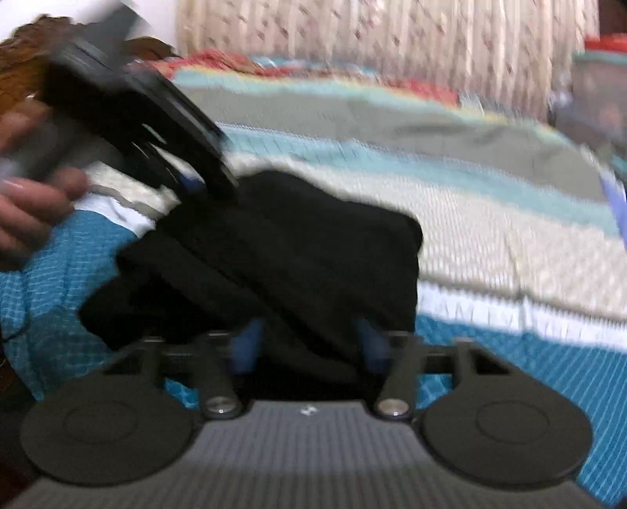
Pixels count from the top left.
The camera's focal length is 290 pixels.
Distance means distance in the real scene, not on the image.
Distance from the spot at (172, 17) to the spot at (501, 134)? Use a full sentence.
Taking depth into account, the spot at (501, 134) and the spot at (172, 17) are 170.7 cm apart.
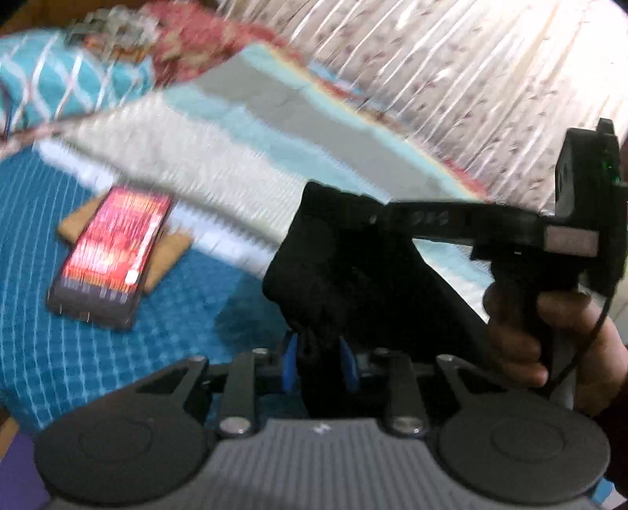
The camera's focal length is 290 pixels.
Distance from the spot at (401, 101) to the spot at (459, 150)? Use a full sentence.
Taking depth into account, the spot at (459, 150) and the spot at (401, 101) are 37.6 cm apart.
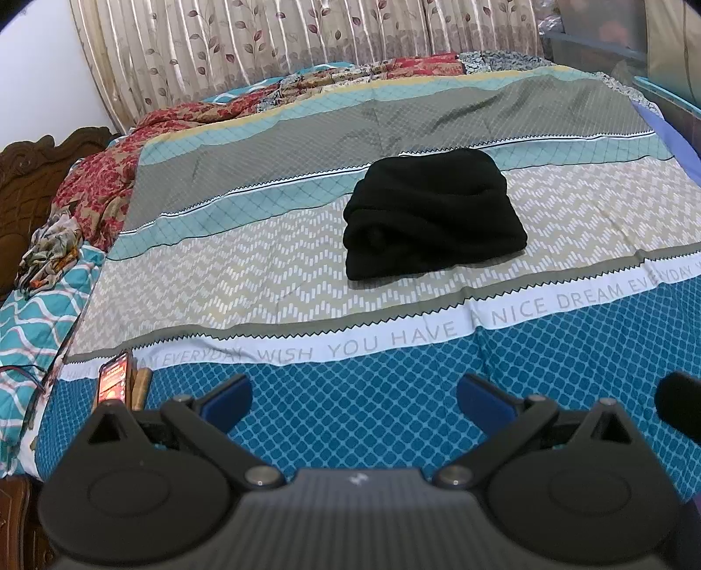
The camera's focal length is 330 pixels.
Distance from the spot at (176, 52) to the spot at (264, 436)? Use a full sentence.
Taking depth into account, the spot at (264, 436) and the spot at (176, 52) are 148.0 cm apart.
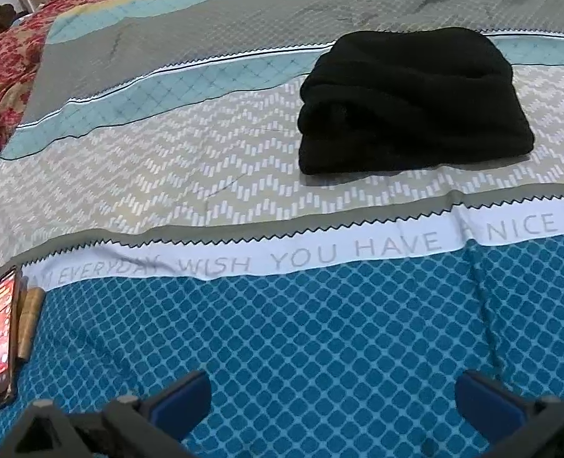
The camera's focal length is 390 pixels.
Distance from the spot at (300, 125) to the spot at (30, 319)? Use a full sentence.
Taking depth into account, the spot at (30, 319) and the spot at (300, 125) are 32.2 cm apart.
